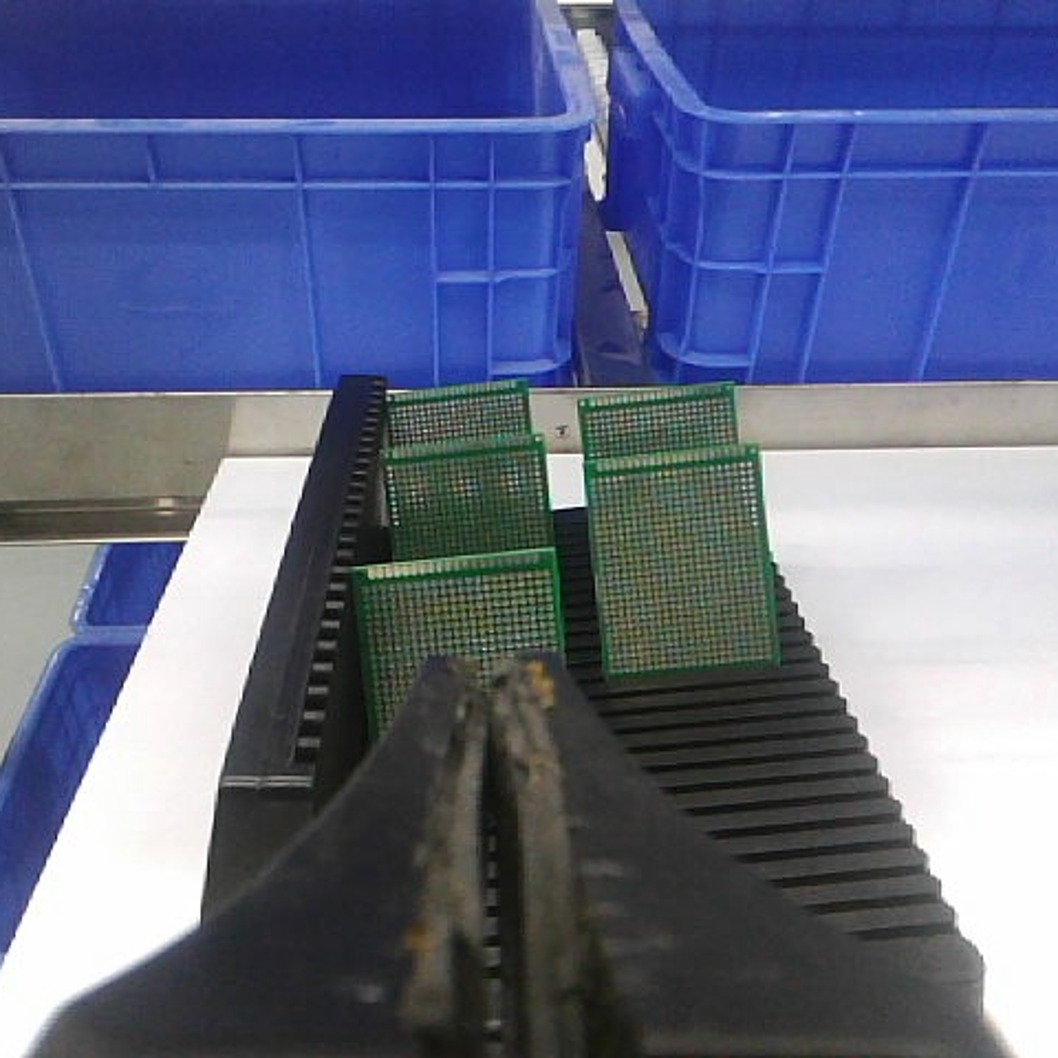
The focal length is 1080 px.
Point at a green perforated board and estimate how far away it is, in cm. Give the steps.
Location: (686, 594)
Endpoints: (672, 454), (692, 669)
Size in pixels = √((692 − 672)² + (669 − 454)²) = 216 px
Actual size ≈ 7.4 cm
Depth = focal length × actual size ÷ size in pixels = 1080 × 7.4 ÷ 216 = 37.0 cm
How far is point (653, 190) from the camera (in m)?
0.626
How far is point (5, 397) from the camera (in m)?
0.579
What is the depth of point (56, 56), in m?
0.785
